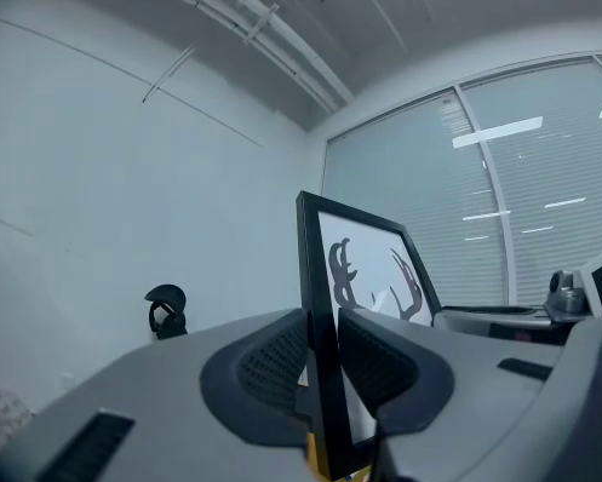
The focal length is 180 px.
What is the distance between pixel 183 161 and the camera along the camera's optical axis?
104.4cm

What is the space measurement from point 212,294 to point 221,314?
0.145 metres

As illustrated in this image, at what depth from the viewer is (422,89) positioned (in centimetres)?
88.4

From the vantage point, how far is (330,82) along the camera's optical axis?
1.250 m

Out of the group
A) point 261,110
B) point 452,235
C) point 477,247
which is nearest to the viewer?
point 477,247

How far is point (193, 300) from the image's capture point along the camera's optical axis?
1078mm

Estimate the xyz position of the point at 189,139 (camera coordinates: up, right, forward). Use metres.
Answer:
(0.658, -0.777, 1.054)

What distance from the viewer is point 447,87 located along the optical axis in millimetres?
722

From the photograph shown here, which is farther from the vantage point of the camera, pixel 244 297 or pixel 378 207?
pixel 244 297

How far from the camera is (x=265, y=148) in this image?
4.797 ft

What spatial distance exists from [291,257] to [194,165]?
1.004m

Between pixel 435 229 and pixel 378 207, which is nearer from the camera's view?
pixel 435 229

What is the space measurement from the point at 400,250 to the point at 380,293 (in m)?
0.060

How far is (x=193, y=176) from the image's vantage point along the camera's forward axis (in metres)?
1.090

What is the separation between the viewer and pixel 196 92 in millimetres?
1042

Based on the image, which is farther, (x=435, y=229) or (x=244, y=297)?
(x=244, y=297)

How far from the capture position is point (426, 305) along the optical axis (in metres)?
0.142

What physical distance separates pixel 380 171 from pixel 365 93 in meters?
0.929

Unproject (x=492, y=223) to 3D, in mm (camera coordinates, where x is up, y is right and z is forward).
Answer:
(55, 855, 562)

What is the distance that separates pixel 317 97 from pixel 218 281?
5.864 ft

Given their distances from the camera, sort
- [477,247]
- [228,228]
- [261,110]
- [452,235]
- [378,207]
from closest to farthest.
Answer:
[477,247] → [452,235] → [378,207] → [228,228] → [261,110]

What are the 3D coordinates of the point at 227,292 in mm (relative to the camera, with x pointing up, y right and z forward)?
(-352, -502, 1218)

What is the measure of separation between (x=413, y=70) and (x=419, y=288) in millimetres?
1816
